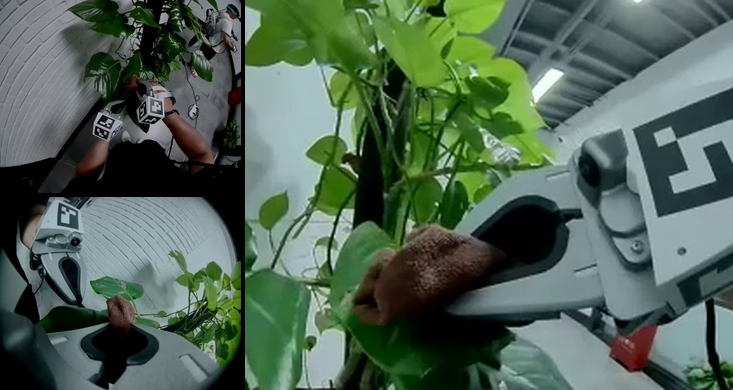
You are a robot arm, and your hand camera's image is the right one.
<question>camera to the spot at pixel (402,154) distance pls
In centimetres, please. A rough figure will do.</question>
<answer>43 centimetres</answer>
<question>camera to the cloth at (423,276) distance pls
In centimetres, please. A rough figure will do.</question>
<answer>13 centimetres</answer>
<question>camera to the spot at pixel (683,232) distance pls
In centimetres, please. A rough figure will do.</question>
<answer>9 centimetres</answer>
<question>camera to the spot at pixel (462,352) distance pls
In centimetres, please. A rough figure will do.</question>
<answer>14 centimetres</answer>
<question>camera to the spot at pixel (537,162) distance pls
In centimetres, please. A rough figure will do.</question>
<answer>43 centimetres</answer>
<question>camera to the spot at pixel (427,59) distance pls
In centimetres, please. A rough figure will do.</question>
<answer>31 centimetres</answer>
